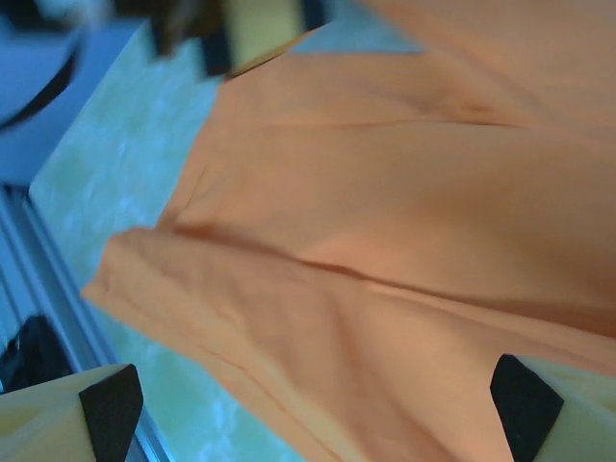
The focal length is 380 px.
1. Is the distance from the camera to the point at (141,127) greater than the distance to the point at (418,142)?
yes
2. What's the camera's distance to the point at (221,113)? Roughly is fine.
around 31 centimeters
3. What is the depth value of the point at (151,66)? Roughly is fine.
around 37 centimeters
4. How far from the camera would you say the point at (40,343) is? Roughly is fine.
around 35 centimeters
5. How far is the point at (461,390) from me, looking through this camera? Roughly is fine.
around 19 centimeters
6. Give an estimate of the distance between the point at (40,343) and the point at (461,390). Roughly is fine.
around 37 centimeters
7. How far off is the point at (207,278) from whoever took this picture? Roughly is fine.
around 28 centimeters
